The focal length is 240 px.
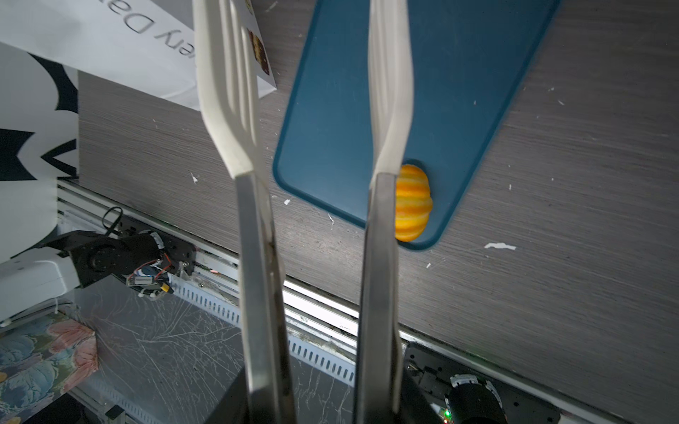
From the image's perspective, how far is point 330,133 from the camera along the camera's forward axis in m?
0.347

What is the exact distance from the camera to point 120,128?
479 mm

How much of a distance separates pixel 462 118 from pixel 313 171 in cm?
20.9

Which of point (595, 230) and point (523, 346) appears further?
point (523, 346)

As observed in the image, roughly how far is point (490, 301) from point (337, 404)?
11.82 inches

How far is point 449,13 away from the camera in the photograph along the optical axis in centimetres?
28.2

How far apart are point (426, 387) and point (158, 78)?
330 millimetres

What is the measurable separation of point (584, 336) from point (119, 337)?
2.866ft

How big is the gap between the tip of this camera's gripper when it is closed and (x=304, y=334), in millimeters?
354

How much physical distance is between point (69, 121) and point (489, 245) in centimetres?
87.9

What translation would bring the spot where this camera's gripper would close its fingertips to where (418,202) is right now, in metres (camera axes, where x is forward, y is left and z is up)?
(0.191, -0.114, 0.063)

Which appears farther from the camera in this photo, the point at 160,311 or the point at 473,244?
the point at 160,311

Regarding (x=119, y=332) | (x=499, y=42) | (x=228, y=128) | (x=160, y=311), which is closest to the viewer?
(x=228, y=128)

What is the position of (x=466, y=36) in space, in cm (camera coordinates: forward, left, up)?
(28.1, -16.9, 19.7)

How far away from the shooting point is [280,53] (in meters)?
0.356

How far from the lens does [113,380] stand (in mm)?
609

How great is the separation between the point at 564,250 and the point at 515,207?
73 millimetres

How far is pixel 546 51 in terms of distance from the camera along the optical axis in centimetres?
26.6

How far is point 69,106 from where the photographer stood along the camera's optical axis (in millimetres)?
544

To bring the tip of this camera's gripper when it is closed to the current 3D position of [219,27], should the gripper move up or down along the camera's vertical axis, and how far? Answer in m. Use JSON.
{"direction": "up", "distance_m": 0.108}

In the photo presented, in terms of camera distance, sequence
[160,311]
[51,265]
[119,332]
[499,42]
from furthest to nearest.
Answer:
[119,332], [160,311], [51,265], [499,42]

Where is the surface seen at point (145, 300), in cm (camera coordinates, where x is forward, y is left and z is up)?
(52.5, 39.3, -17.8)

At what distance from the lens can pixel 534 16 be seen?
26.2cm

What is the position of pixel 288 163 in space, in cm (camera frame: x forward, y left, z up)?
(37.6, 5.7, 7.5)

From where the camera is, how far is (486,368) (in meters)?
0.335

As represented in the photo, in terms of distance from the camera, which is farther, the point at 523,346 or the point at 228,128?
the point at 523,346

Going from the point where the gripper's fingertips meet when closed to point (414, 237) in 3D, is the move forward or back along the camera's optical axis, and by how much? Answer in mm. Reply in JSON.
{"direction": "forward", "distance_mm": 220}
